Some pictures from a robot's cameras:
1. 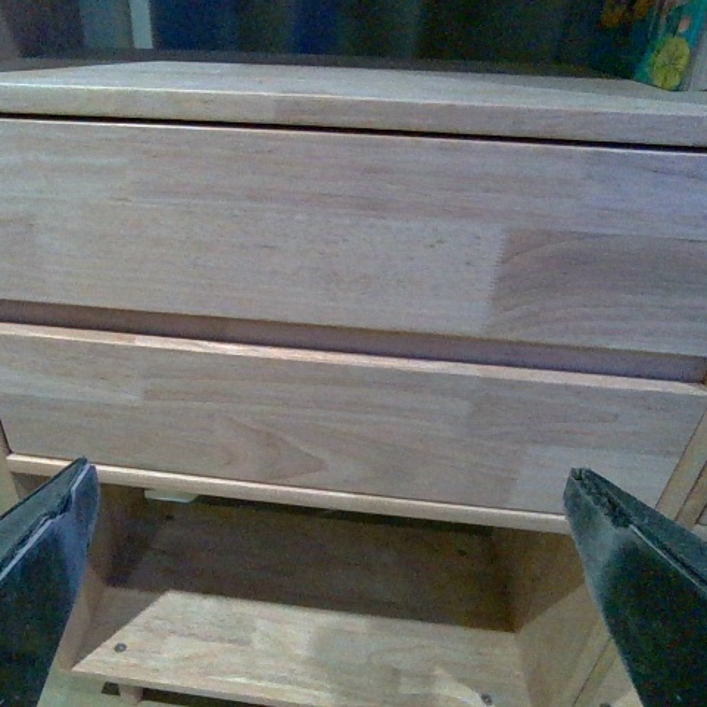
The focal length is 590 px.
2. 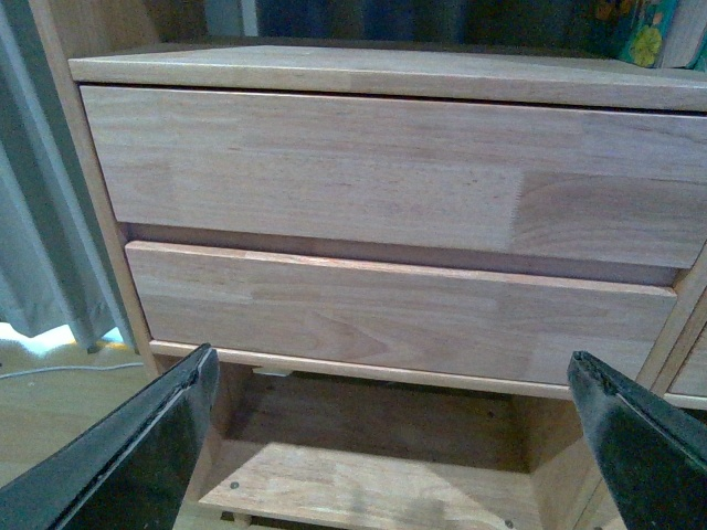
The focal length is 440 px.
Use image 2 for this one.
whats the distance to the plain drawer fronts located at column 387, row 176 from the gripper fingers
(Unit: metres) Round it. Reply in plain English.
That's about 0.29 metres.
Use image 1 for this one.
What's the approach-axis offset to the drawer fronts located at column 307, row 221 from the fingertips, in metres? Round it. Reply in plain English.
0.28 metres forward.
